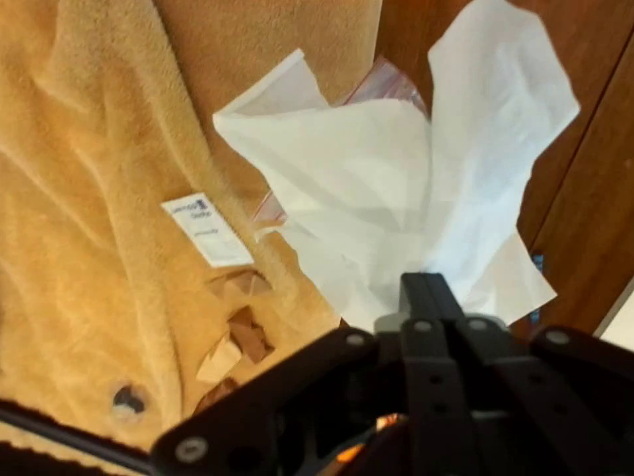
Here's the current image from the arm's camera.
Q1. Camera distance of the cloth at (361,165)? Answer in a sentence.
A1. From the viewpoint of this photo, the cloth at (361,165) is 17.0 centimeters away.

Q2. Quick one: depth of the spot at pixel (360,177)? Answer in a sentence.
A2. The distance from the camera to the spot at pixel (360,177) is 17.0 centimeters.

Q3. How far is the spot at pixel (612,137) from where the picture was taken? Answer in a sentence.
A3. Measured from the camera, the spot at pixel (612,137) is 35.2 centimeters away.

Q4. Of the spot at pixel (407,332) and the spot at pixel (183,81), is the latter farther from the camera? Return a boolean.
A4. True

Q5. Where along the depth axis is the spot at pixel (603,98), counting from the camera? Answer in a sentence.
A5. Along the camera's viewing axis, the spot at pixel (603,98) is 34.0 centimeters out.

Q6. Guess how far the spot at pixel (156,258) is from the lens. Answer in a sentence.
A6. Seen from the camera, the spot at pixel (156,258) lies at a depth of 46.6 centimeters.

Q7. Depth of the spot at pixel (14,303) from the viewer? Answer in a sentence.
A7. The spot at pixel (14,303) lies at roughly 54.8 centimeters from the camera.

